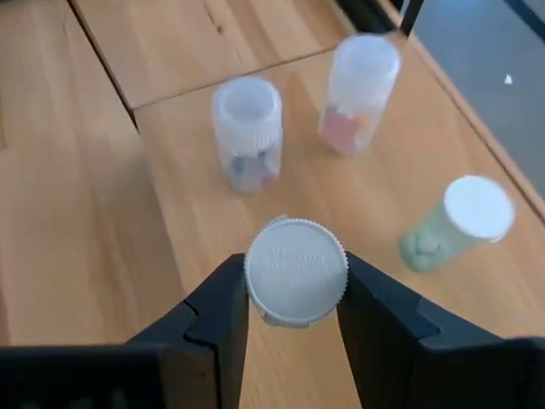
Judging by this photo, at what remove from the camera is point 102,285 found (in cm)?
23.4

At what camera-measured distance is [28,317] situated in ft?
0.737

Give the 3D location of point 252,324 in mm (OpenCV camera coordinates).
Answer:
(-10, 60, 183)

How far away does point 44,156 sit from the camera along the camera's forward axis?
0.893 ft

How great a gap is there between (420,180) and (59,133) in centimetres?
26.5

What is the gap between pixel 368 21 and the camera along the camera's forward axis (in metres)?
0.321

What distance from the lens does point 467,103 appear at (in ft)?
0.841

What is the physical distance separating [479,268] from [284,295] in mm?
151

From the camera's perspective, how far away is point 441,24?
61.83 inches

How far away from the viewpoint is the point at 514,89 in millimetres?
1425

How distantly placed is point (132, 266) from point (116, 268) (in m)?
0.011

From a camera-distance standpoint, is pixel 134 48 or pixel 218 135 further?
pixel 134 48

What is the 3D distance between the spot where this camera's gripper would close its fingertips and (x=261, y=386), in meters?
0.093

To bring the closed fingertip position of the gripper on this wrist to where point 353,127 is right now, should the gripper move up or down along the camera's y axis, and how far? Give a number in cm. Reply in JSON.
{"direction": "up", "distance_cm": 6.0}

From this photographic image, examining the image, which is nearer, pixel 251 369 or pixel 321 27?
pixel 251 369

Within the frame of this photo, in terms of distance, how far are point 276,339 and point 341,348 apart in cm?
3.2

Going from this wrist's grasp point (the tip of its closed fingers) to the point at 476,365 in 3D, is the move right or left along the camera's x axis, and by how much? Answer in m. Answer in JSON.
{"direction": "right", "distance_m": 0.019}

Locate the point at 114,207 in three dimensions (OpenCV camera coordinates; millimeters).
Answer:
(-113, 2, 257)

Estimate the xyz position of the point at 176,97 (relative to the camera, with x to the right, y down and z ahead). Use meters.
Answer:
(-0.063, -0.071, 0.239)

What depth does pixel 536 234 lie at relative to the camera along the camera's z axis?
8.09 inches

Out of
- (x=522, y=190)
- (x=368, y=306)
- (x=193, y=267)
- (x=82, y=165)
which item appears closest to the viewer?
(x=368, y=306)

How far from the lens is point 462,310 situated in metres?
0.188

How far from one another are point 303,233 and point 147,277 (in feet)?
0.567

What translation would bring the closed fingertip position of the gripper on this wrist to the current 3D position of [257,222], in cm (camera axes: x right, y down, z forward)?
(-1.5, -0.9, 9.6)

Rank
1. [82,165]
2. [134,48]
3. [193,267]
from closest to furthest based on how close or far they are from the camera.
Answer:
[193,267], [82,165], [134,48]

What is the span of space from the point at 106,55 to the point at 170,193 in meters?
0.184

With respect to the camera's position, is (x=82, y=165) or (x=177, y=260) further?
(x=82, y=165)
